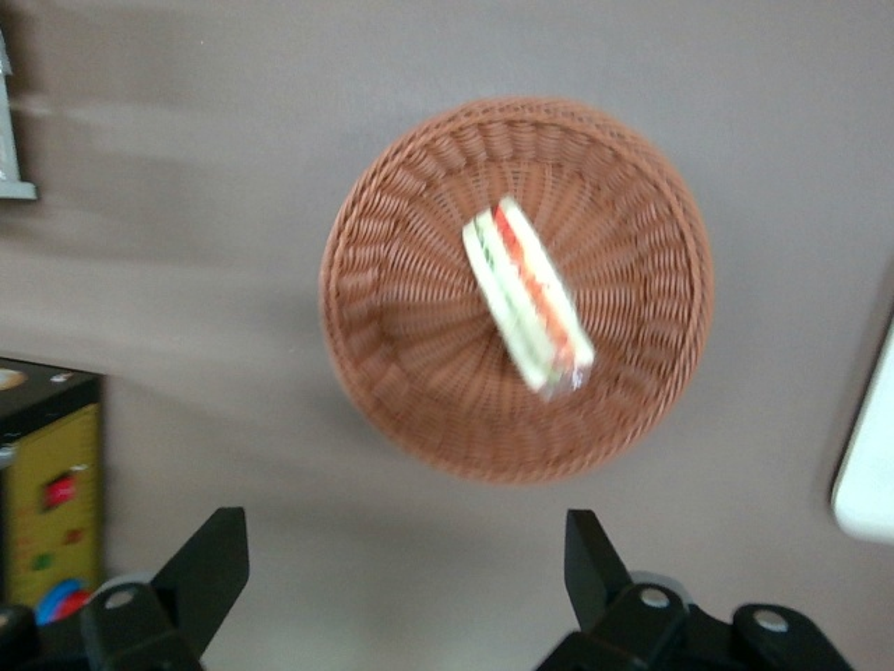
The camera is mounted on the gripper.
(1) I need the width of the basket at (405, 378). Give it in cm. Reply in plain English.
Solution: 28.9 centimeters or so.
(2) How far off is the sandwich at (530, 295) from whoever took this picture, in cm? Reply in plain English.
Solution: Roughly 36.5 centimeters from the viewpoint.
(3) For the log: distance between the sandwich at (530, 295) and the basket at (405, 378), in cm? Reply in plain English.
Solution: About 15.0 centimeters, straight-line.
